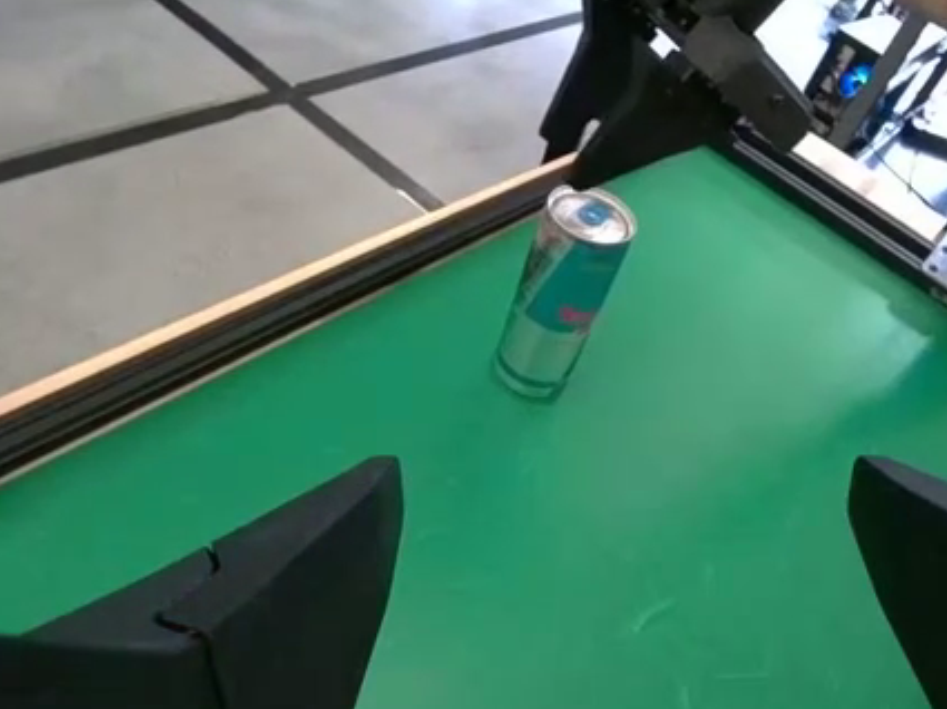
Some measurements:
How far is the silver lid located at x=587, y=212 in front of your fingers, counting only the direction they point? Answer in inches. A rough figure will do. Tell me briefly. 12 in more.
